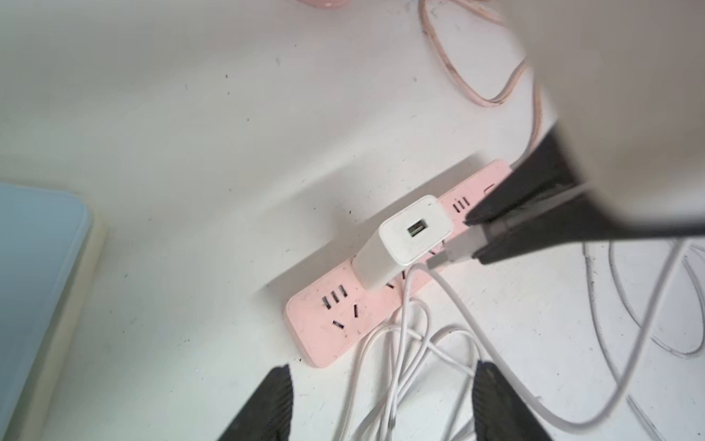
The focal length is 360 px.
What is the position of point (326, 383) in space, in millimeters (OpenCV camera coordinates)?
(-15, 96, 245)

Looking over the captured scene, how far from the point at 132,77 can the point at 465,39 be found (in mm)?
355

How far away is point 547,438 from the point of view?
71 mm

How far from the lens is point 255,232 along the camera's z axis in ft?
0.878

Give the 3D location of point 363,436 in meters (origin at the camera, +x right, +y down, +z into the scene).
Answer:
(0.008, 0.124, 0.241)

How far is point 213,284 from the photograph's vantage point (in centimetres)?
24.9

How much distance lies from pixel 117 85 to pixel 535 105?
41.8 cm

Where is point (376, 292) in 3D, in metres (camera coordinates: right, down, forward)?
(0.017, 0.043, 0.246)

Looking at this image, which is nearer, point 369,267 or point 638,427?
point 369,267

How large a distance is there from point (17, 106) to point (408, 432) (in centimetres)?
32.9

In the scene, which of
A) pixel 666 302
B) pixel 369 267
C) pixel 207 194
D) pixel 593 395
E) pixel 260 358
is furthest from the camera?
pixel 666 302

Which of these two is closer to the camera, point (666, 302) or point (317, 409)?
point (317, 409)

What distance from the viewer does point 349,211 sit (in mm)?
293

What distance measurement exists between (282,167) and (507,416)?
245 millimetres

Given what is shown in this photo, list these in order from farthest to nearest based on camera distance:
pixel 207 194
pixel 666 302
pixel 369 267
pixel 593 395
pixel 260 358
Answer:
pixel 666 302 > pixel 593 395 > pixel 207 194 > pixel 260 358 > pixel 369 267

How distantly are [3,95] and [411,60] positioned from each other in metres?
0.333

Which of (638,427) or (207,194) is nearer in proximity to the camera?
(207,194)

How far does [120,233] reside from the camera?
0.807 feet

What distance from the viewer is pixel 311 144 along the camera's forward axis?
30.6cm

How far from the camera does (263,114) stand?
30.5 cm

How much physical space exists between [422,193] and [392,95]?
103 millimetres

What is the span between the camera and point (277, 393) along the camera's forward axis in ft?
0.292

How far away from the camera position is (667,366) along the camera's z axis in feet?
1.053
